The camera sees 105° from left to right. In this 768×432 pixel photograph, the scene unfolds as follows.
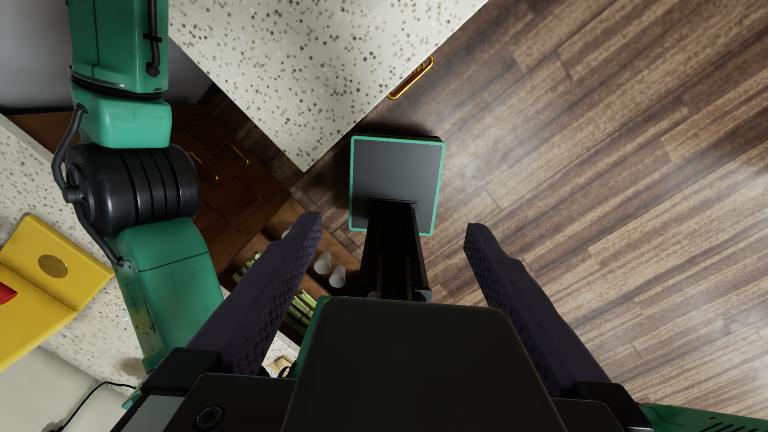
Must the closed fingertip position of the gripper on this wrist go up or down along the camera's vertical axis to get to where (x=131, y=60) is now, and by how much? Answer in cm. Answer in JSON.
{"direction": "up", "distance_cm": 13.9}

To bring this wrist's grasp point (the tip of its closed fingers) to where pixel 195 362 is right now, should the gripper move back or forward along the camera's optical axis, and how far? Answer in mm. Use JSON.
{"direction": "back", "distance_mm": 100}

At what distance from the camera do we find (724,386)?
6.790 feet

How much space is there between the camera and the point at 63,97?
0.799 meters

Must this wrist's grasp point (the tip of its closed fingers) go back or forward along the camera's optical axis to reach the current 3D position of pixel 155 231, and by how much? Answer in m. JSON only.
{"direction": "forward", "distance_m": 0.116}

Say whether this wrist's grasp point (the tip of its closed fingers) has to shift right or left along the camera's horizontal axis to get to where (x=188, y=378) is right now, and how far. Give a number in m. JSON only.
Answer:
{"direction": "left", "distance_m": 0.048}

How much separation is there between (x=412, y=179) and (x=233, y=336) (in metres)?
1.234

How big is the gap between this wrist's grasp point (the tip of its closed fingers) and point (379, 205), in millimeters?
1106

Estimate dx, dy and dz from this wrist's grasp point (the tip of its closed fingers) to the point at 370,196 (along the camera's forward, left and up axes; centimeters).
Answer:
(115.4, 6.6, 9.5)

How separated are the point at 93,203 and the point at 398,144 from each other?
1062mm

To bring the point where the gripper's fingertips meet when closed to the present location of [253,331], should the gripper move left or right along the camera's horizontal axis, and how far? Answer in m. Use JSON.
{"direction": "left", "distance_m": 0.042}

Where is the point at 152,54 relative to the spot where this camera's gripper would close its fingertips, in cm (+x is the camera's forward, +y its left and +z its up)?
(9.0, 20.7, 14.9)

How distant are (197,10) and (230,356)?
0.684m

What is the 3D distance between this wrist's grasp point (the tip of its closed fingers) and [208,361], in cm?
11.2

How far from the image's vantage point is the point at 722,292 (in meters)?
1.766

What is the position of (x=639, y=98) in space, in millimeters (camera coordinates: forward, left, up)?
(1362, -1172, 539)

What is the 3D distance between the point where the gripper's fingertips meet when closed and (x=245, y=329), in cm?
9.9

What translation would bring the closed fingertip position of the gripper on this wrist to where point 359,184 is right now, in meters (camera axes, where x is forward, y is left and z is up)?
(1.134, 0.113, 0.146)

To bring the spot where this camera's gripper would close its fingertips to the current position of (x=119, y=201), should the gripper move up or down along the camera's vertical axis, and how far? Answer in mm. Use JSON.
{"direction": "up", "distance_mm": 21}

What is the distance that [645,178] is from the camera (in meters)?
1.507
